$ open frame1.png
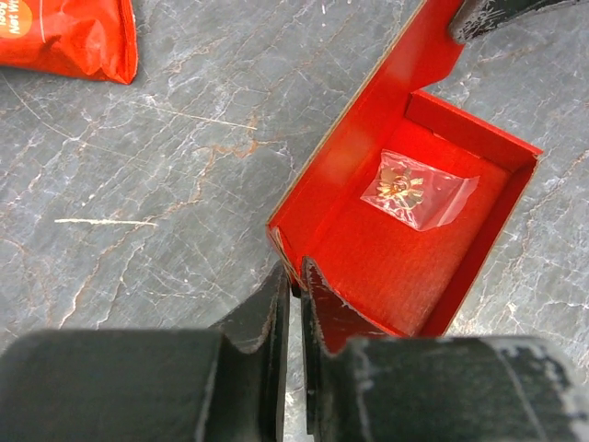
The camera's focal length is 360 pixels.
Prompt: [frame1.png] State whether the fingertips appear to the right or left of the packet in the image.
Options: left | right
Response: left

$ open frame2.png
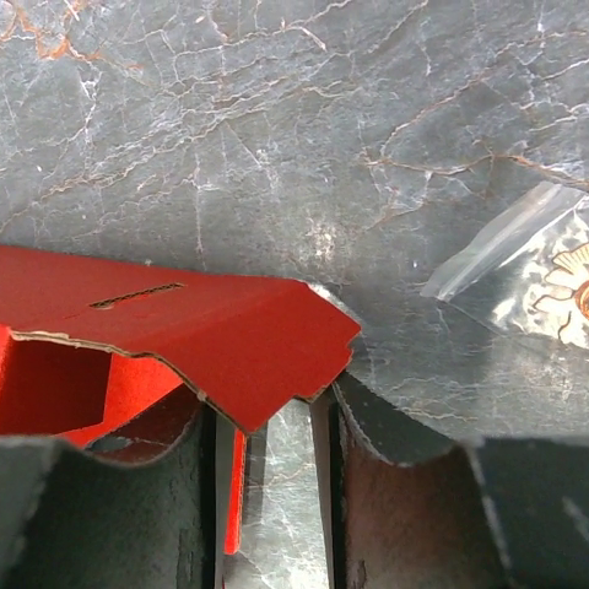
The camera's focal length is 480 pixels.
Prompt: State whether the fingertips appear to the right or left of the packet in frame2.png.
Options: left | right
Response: left

